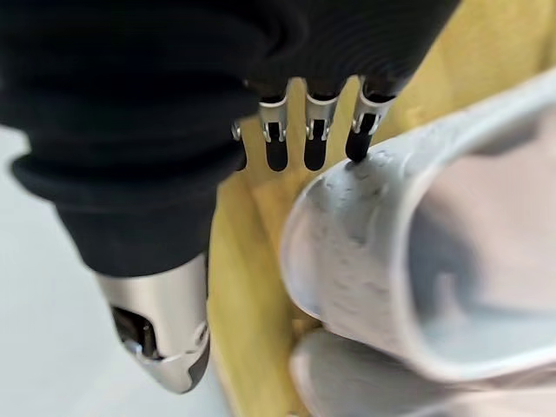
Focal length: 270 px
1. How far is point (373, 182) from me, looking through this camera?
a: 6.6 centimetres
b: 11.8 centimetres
b
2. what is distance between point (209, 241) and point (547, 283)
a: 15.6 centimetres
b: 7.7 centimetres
a
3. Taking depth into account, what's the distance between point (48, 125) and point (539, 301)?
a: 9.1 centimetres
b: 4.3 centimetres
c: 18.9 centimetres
c
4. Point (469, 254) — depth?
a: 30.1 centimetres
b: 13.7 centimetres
b
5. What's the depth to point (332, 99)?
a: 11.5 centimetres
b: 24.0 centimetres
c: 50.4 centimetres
a
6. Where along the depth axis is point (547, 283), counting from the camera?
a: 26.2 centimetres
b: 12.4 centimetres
b
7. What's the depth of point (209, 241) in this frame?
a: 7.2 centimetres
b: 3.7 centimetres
a
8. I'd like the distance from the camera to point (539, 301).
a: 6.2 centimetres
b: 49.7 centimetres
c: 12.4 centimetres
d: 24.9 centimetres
c
